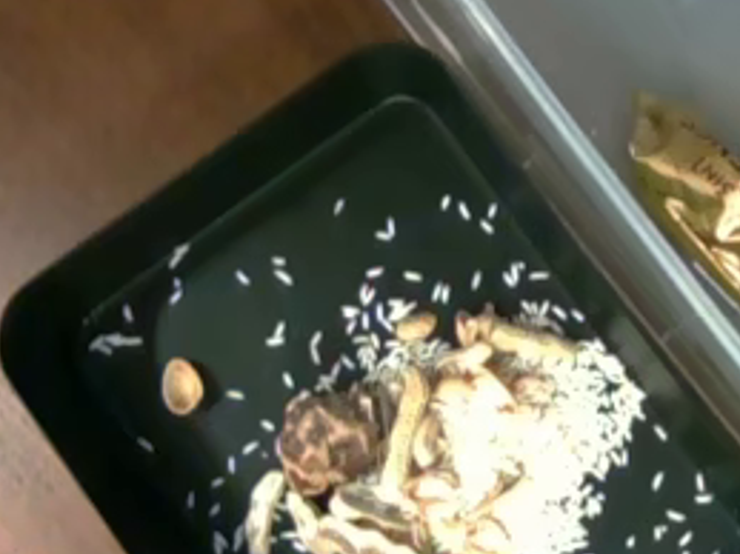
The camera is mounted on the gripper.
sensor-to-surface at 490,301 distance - 36 cm
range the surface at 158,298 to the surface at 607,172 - 19 cm
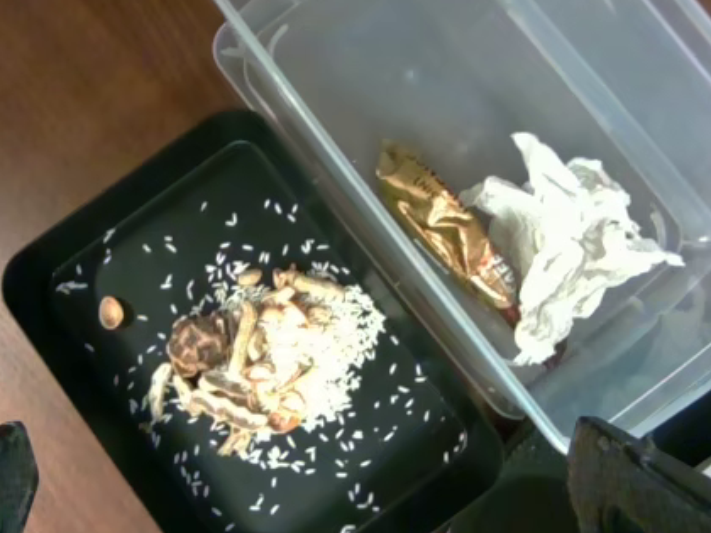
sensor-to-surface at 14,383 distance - 34 cm
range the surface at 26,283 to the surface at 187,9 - 21 cm
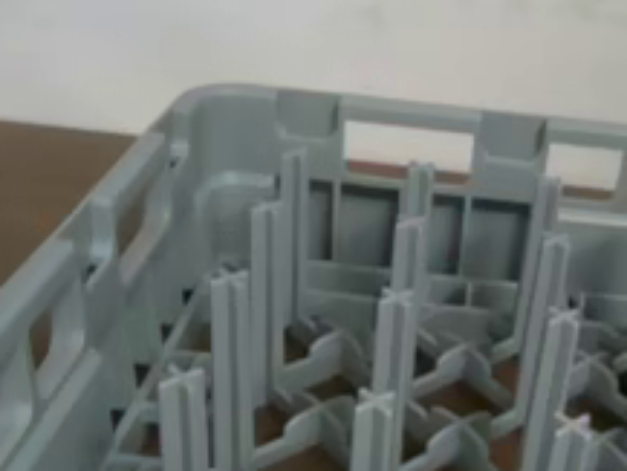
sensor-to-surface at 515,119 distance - 43 cm
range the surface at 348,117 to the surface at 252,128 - 5 cm
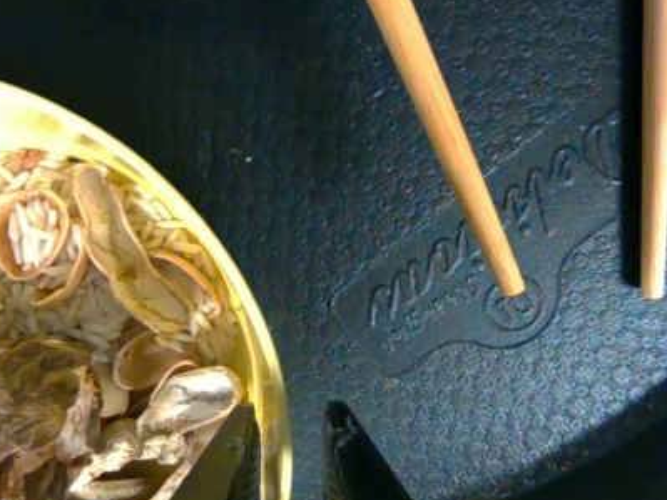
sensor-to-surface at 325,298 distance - 13 cm
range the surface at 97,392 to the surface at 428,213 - 8 cm
